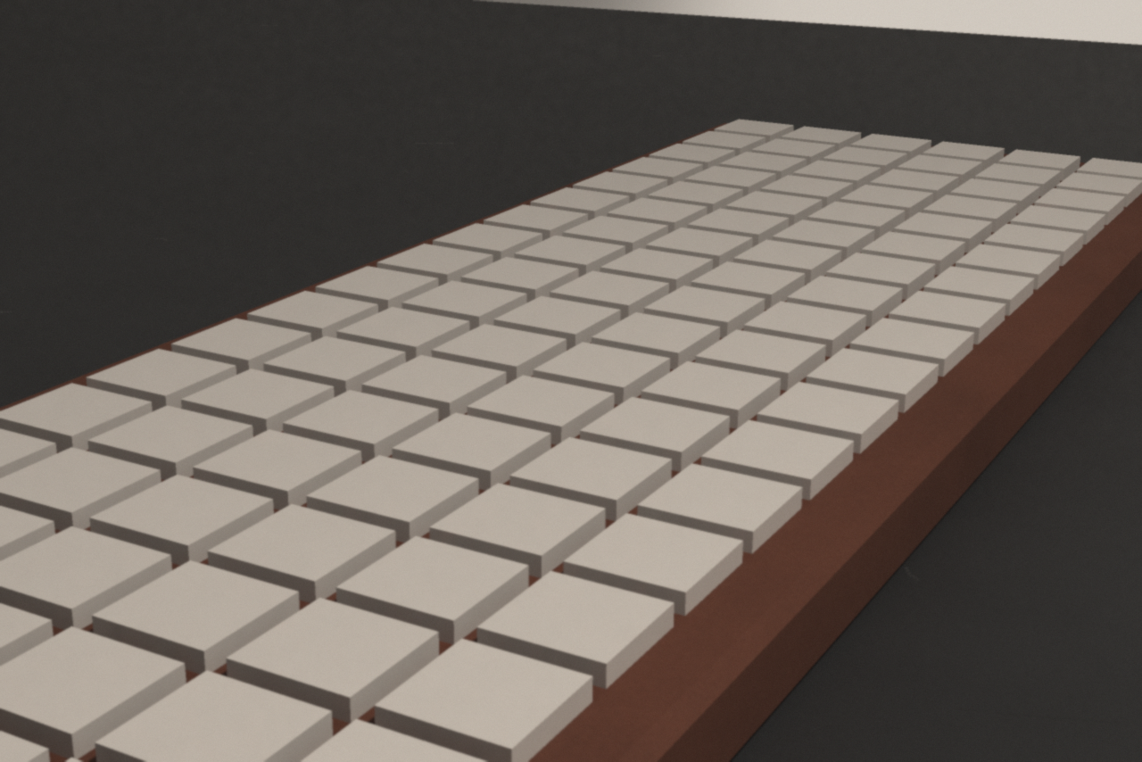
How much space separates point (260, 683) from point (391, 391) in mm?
85

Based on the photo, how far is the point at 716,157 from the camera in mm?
412

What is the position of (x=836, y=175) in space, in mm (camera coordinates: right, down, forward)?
(62, -48, 395)

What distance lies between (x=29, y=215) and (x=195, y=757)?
0.957 feet

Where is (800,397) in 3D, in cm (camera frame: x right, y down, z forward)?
(3.4, 0.2, 25.2)

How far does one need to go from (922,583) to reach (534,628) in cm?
7.1

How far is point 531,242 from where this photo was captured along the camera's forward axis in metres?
0.339

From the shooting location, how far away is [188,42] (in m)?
0.697

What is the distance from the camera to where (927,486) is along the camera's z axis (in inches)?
9.38

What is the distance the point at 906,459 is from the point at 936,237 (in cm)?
11.7

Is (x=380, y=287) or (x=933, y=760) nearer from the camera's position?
(x=933, y=760)

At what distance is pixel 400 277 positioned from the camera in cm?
31.1

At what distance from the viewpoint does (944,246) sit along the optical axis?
335mm

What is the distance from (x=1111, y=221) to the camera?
1.205 feet

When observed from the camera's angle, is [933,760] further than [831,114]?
No

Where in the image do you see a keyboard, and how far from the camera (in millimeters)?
(548, 460), 228 millimeters

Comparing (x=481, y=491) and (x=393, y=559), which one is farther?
(x=481, y=491)

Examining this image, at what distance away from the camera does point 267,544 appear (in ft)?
0.665
